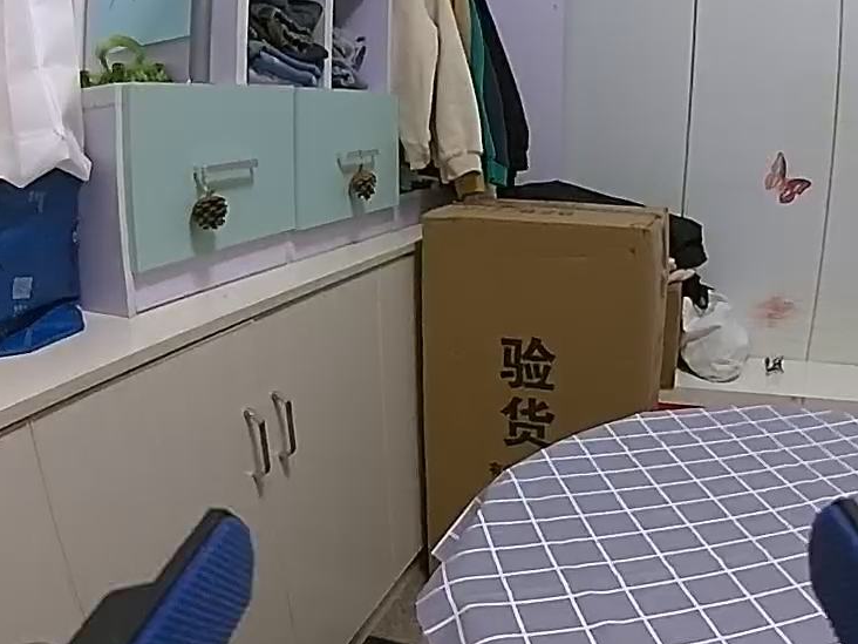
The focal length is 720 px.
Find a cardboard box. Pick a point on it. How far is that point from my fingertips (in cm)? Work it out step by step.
Where the fingertips would meet: at (524, 501), depth ≈ 13.1 cm
Cardboard box: at (544, 299), depth ≈ 132.1 cm
Forward = object depth - fingertip depth = 132.1 - 13.1 = 119.0 cm
Right of the fingertips ≈ 3.4 cm
Down from the fingertips ≈ -5.9 cm
Distance = sqrt(forward^2 + right^2 + down^2) = sqrt(119.0^2 + 3.4^2 + (-5.9)^2) = 119.2 cm
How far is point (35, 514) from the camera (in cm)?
55.4
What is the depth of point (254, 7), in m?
0.996
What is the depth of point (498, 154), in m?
1.570
